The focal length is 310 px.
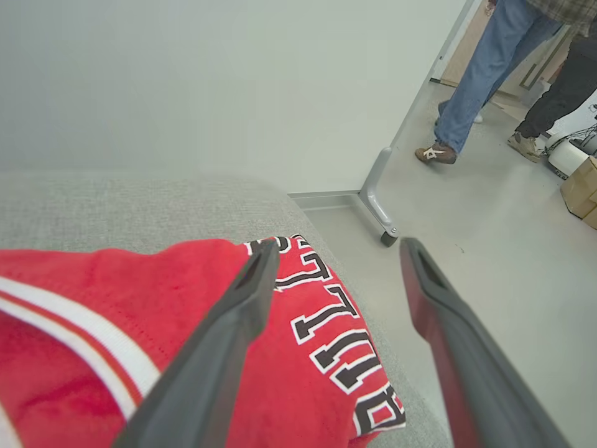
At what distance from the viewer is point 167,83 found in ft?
1.736

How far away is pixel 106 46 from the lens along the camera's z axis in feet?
1.520

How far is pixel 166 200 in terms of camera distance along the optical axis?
303mm

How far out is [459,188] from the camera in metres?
1.339

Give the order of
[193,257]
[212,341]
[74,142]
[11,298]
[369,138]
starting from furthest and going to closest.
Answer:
1. [369,138]
2. [74,142]
3. [193,257]
4. [11,298]
5. [212,341]

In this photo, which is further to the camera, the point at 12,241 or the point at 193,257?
the point at 12,241

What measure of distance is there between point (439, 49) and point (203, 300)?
0.779 metres

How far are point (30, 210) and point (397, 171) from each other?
123.4 cm

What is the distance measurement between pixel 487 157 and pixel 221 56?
1.728 meters

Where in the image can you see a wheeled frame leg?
[380, 211]

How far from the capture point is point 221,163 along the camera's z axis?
0.676m

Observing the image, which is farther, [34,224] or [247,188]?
[247,188]

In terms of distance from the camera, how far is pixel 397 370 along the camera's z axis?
0.228 meters

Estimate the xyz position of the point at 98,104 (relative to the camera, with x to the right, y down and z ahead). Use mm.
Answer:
(-318, -191, 510)

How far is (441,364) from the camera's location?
0.228 ft

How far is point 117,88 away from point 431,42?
63.4cm

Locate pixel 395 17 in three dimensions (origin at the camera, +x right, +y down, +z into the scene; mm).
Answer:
(192, -412, 587)

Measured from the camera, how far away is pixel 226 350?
71 millimetres

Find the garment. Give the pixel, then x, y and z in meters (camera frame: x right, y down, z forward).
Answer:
(134, 329), at (-0.069, 0.045, 0.135)
